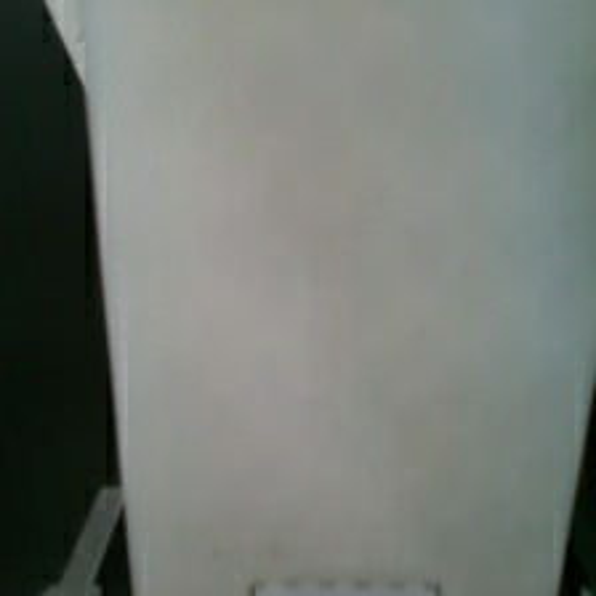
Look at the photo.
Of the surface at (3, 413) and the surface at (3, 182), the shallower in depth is the surface at (3, 182).
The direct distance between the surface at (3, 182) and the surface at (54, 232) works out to 0.03 m.
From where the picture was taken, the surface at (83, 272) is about 0.24 m away.
